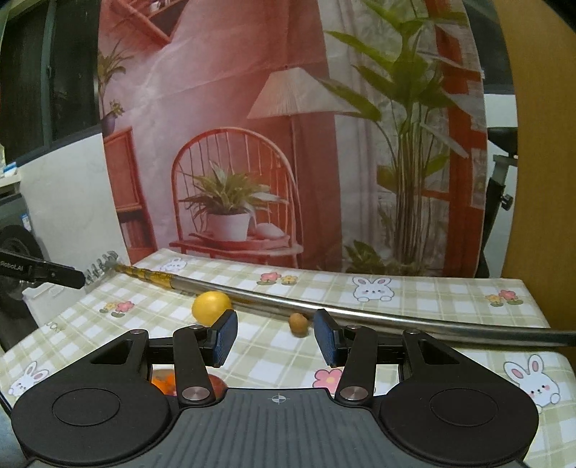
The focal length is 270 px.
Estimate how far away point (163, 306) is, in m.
0.464
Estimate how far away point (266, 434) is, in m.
0.045
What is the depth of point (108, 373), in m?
0.057
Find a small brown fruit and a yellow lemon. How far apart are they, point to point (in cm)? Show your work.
Small brown fruit: at (298, 324), depth ≈ 36.3 cm
Yellow lemon: at (211, 304), depth ≈ 38.3 cm
Difference in the image plane ≈ 12.9 cm
Depth difference = 38.3 - 36.3 = 2.0 cm
Total distance = √(difference in the image plane² + depth difference²) = √(12.9² + 2.0²) = 13.1 cm
